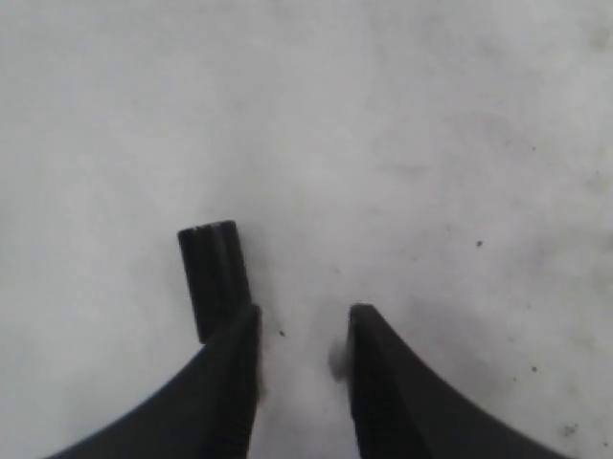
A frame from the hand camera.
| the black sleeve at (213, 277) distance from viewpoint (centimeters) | 13.7 |
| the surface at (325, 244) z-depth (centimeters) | 15.1 |
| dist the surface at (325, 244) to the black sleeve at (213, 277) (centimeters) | 3.7 |
